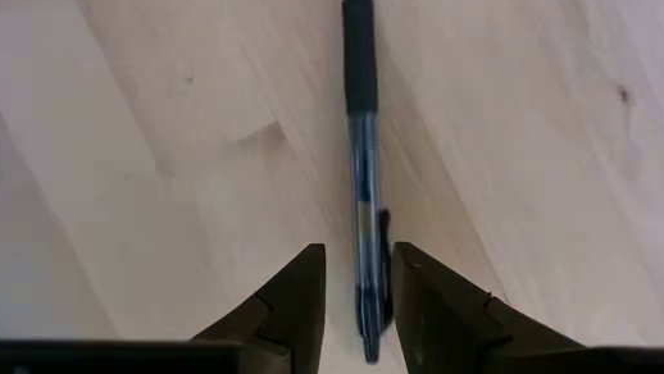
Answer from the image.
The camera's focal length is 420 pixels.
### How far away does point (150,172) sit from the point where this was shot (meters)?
0.153 meters

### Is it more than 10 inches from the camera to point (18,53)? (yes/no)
no

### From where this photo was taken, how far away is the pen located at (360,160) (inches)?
5.5 inches

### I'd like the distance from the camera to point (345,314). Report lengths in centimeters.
15.2 centimeters

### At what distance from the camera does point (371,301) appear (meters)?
0.143 meters

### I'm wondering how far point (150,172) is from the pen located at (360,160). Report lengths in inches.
3.1 inches

